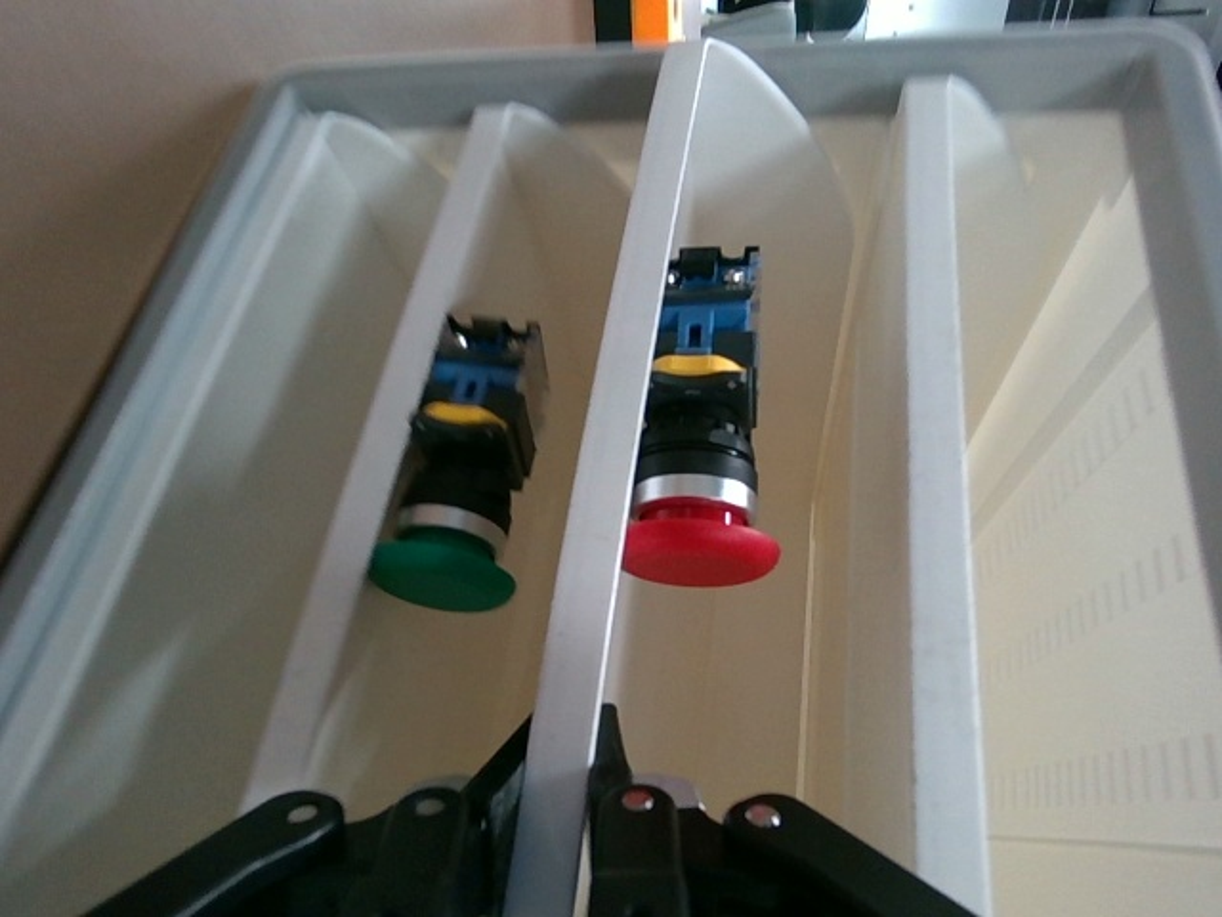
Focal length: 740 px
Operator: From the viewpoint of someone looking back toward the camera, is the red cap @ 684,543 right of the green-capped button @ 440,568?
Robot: no
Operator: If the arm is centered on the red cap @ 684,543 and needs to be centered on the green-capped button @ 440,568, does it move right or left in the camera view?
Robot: left
